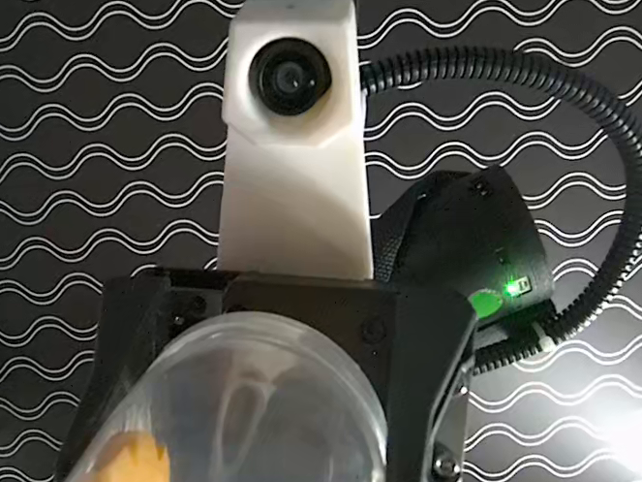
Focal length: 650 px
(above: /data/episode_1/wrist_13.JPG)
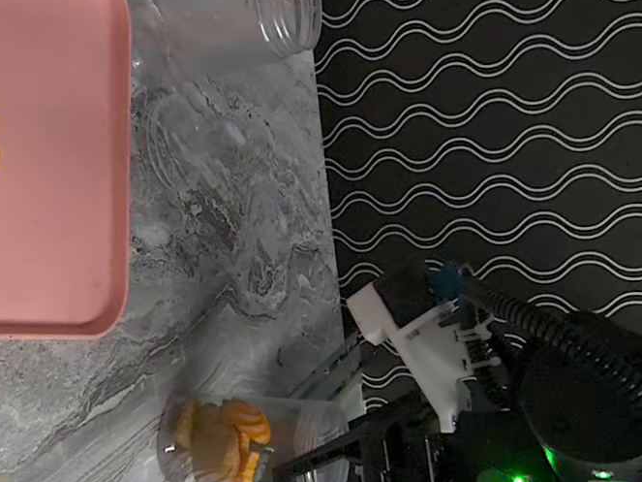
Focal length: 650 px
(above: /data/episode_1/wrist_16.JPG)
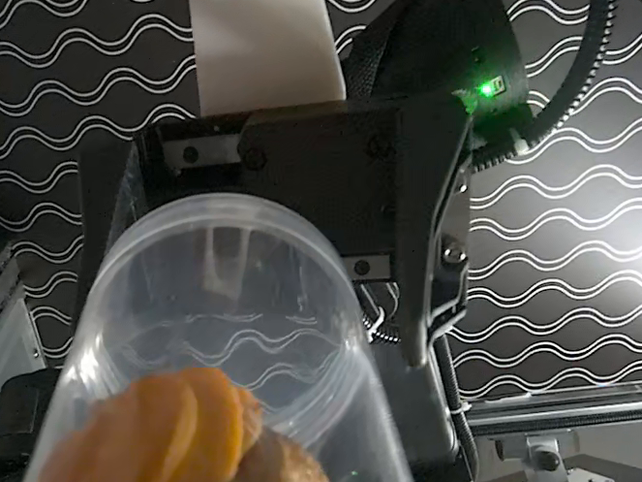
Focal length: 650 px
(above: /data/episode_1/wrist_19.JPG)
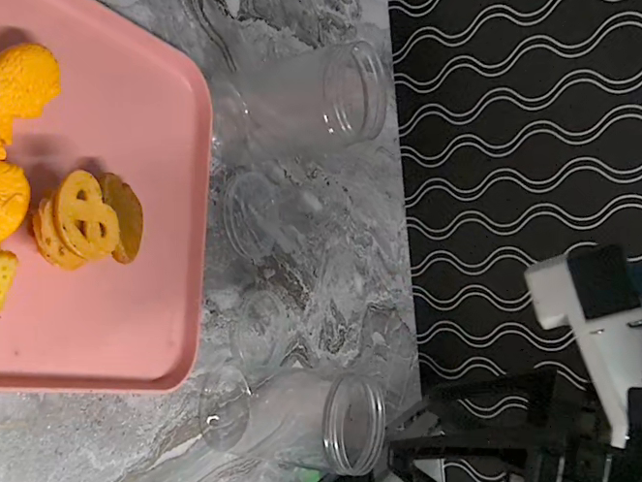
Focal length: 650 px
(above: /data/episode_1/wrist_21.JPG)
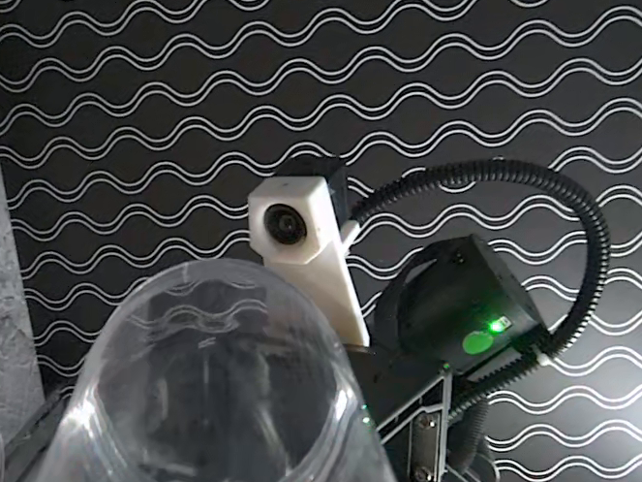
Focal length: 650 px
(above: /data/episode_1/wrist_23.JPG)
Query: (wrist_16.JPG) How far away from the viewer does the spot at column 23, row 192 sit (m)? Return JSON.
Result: {"result_m": 0.335}
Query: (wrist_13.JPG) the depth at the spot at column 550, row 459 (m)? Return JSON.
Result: {"result_m": 0.753}
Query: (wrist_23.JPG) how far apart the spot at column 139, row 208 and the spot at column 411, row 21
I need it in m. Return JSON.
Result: {"result_m": 0.345}
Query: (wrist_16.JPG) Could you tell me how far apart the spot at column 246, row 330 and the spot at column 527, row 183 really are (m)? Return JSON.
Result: {"result_m": 0.350}
